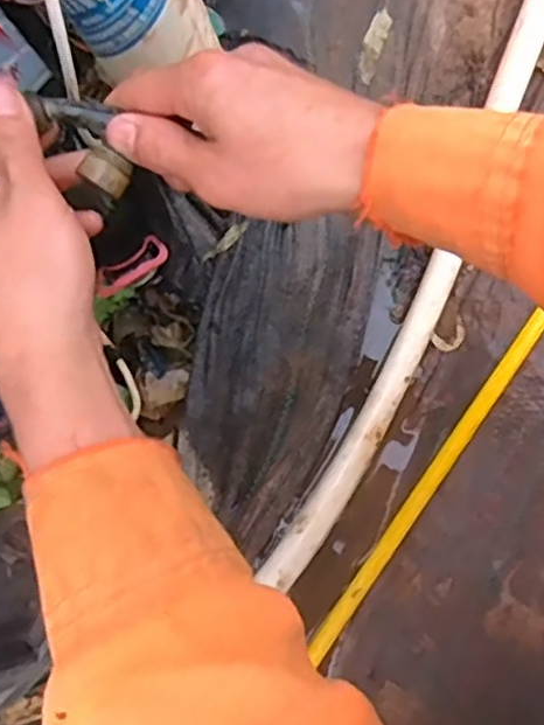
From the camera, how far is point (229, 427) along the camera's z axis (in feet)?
1.861

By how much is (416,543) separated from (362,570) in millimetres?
51

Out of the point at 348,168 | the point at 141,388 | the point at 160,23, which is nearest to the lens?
the point at 348,168

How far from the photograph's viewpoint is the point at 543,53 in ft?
2.043

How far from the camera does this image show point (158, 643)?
9.53 inches

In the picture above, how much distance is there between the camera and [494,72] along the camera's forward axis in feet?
2.084

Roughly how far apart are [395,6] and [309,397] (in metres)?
0.358

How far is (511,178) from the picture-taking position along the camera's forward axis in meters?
0.240

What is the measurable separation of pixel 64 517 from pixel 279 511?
1.263ft

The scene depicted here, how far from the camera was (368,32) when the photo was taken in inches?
24.52

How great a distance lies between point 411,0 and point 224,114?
1.495ft

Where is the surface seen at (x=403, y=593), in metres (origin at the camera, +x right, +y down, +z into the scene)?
(0.109, 0.190, 0.609)

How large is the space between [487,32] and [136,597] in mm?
596

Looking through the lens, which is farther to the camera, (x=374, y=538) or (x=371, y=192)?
(x=374, y=538)

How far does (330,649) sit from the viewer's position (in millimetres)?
603

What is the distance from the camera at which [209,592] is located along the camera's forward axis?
0.251m

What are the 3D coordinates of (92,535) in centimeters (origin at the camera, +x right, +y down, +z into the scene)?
(-6.0, 5.8, 25.1)

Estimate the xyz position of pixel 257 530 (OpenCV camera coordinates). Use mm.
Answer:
(-11, 139, 616)

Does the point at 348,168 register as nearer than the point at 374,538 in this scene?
Yes

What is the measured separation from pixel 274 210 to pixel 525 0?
19.25 inches

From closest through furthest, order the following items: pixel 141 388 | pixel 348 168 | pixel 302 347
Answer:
pixel 348 168, pixel 141 388, pixel 302 347

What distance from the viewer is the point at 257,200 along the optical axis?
0.935 ft

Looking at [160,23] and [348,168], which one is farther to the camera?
[160,23]
